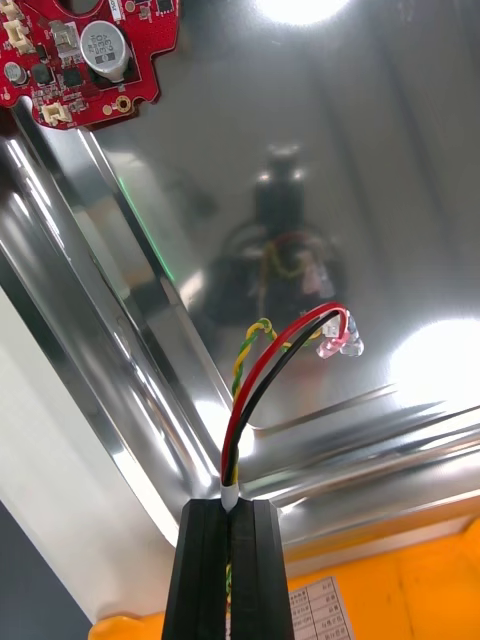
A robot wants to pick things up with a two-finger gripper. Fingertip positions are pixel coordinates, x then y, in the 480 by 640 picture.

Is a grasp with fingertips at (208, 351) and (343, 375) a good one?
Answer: Yes

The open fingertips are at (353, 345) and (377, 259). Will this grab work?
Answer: No

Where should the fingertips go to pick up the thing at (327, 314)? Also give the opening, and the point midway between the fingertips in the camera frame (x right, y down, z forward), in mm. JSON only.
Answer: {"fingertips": [[256, 413], [298, 286]], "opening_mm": 53, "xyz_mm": [16, 13, 146]}

